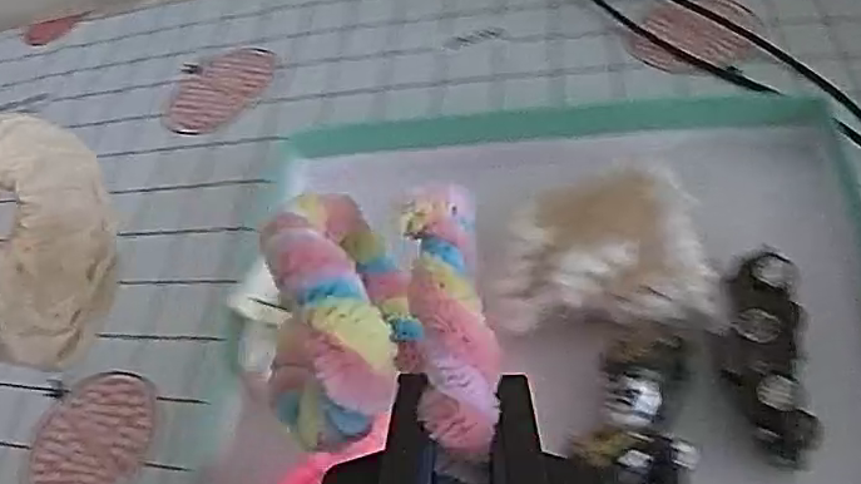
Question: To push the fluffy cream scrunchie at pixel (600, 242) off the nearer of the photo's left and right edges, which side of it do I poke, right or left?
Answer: left

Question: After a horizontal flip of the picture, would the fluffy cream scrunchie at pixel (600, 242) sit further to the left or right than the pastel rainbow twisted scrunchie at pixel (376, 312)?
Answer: left

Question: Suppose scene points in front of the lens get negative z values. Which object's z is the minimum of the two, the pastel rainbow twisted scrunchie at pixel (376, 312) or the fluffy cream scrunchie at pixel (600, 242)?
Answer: the fluffy cream scrunchie

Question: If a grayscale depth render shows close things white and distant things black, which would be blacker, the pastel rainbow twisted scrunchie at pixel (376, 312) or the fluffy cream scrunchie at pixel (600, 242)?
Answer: the fluffy cream scrunchie

